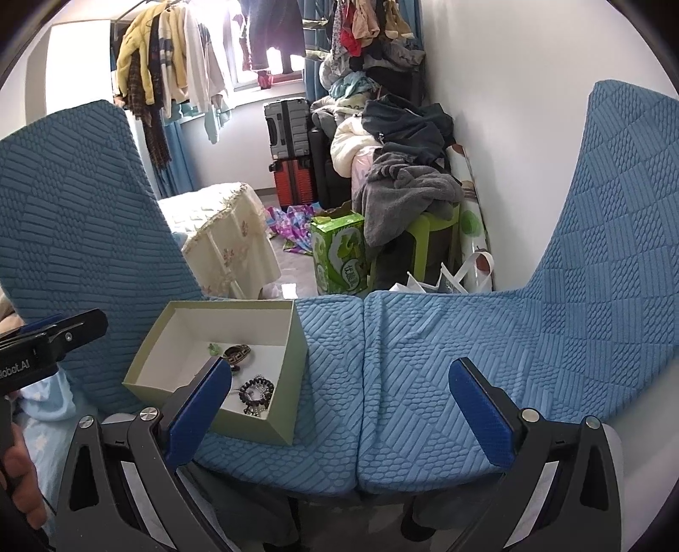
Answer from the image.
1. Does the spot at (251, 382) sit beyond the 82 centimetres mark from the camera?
no
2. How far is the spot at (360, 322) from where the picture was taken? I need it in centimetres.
46.2 centimetres
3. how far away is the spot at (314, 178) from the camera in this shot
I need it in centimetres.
163.4 centimetres
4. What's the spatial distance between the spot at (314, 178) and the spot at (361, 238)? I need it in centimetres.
84.5 centimetres
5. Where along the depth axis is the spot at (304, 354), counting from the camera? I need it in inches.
15.9 inches
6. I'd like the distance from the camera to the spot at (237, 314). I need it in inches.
15.5 inches
